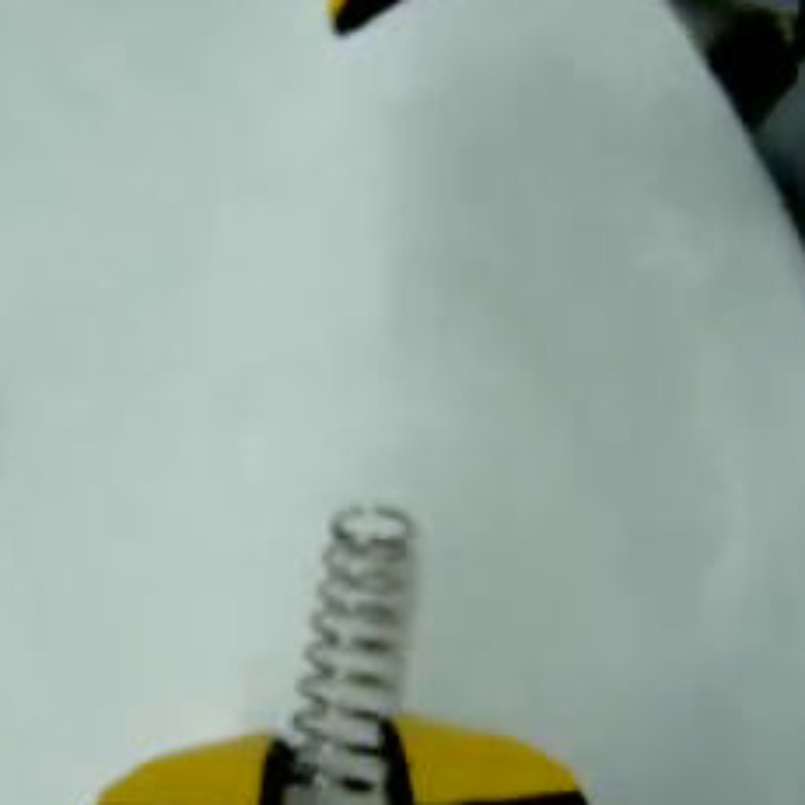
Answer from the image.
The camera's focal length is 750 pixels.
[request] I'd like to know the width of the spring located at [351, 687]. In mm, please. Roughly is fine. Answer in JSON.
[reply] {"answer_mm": 16}
